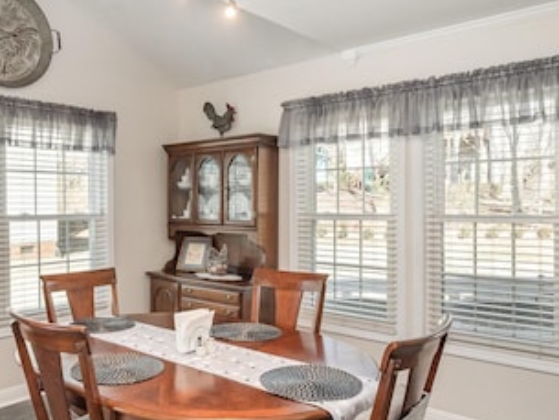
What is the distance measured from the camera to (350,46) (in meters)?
3.84

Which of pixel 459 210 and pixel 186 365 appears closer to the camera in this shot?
pixel 186 365

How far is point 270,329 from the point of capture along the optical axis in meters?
2.71

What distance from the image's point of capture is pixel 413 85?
3565 mm

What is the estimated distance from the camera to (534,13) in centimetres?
322

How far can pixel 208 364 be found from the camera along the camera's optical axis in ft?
7.06

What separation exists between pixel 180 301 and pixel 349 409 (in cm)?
270

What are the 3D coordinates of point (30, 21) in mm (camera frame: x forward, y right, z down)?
(3651, -1794, -1357)

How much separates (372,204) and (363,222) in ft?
0.47

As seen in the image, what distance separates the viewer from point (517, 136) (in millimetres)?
3296

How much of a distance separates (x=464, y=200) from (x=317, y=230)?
1051 millimetres

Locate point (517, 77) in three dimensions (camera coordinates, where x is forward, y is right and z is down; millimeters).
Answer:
(3217, 1280, -726)

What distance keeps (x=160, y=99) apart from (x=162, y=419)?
3.53m

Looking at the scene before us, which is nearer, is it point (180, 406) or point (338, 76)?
point (180, 406)

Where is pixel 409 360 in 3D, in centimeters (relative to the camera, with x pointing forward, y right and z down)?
(162, 36, 43)

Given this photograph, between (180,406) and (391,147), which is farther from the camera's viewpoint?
(391,147)

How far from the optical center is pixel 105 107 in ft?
13.8

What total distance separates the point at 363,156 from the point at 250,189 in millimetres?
873

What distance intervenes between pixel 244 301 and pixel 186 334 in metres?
1.63

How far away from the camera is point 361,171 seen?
3865 millimetres

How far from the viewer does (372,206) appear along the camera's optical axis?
3825 millimetres

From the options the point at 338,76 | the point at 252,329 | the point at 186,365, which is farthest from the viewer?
the point at 338,76

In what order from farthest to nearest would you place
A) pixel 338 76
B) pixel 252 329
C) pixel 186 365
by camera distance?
pixel 338 76
pixel 252 329
pixel 186 365
